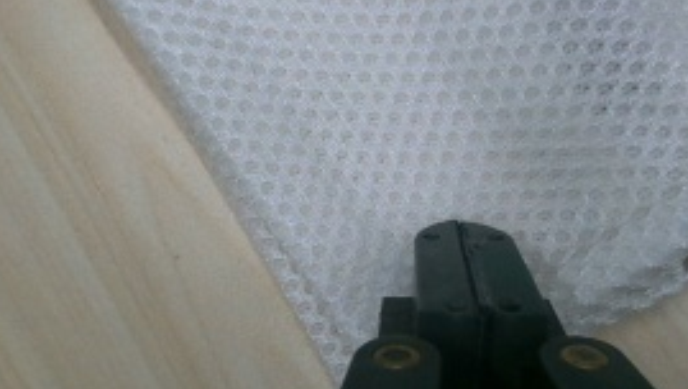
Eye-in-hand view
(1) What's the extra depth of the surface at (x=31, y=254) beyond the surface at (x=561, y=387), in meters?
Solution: 0.074 meters more distance.
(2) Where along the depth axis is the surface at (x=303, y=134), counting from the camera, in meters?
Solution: I'd say 0.120 meters.
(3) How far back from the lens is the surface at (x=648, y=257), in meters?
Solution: It's about 0.101 meters away.
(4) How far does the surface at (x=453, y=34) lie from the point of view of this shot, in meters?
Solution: About 0.116 meters from the camera.
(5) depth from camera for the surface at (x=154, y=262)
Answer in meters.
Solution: Estimated at 0.125 meters.
